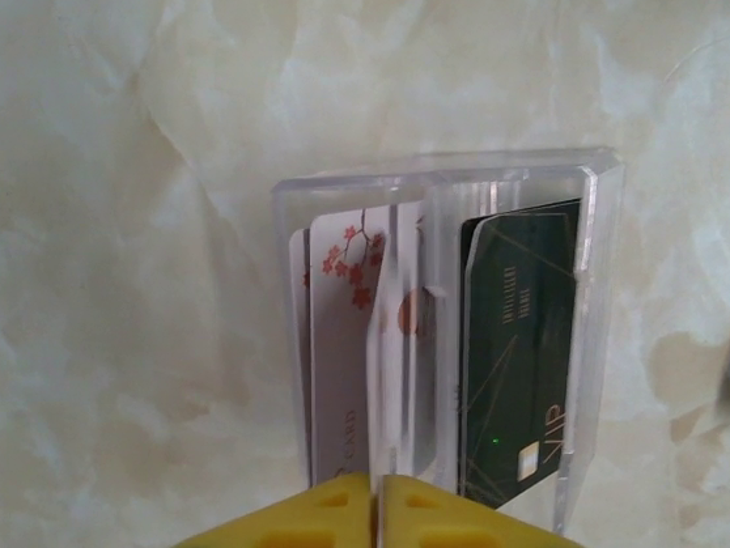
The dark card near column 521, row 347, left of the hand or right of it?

Right

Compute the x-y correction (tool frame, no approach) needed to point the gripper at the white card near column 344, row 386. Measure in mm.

Left: 8 millimeters / up: 4 millimeters

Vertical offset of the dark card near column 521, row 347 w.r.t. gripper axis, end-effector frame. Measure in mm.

Up: 3 millimeters

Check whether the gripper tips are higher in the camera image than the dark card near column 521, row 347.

No

